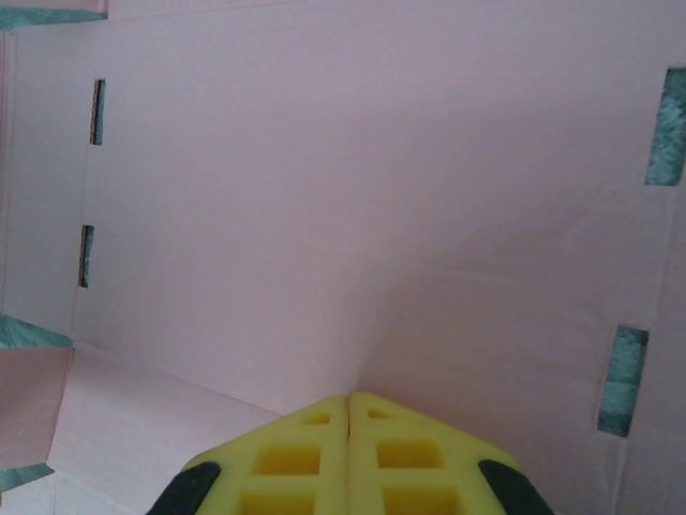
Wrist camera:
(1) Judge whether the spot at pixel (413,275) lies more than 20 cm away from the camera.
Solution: no
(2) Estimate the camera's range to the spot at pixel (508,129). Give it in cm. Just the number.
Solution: 8.3
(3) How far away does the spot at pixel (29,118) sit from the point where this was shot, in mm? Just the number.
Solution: 143
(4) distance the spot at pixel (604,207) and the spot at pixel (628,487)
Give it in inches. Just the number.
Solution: 2.0
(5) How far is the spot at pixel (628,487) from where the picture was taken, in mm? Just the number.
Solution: 75
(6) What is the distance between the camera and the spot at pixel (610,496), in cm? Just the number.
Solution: 7.6
